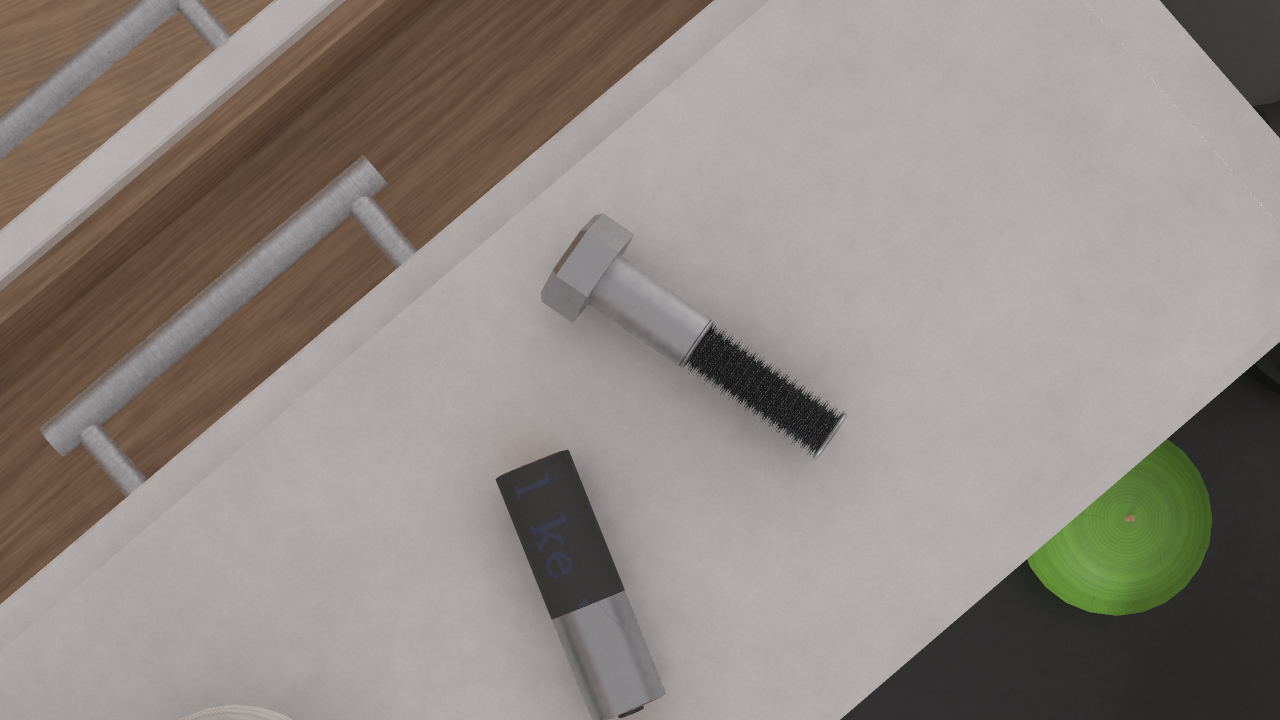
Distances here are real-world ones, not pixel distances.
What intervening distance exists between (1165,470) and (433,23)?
0.384m

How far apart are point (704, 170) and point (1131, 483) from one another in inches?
17.50

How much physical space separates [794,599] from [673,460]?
0.049 meters

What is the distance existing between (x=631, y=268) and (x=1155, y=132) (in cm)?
14.8

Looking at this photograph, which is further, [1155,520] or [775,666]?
[1155,520]

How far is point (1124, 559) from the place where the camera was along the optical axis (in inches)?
49.22

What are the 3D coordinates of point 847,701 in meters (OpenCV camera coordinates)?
(0.056, 0.091, 0.848)

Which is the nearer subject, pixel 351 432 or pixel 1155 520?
pixel 351 432

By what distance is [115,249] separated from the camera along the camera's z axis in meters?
1.006

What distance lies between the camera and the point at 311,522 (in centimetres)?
85.1

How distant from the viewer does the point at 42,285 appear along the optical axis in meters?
0.977

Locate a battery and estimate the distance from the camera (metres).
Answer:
[581, 586], 0.828 metres

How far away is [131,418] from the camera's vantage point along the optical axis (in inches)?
40.61

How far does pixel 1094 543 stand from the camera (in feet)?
4.103

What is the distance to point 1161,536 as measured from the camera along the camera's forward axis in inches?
49.23

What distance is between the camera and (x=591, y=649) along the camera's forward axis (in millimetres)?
828

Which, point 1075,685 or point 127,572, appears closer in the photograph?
point 127,572

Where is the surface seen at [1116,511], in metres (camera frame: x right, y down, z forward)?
(0.188, 0.060, 1.249)
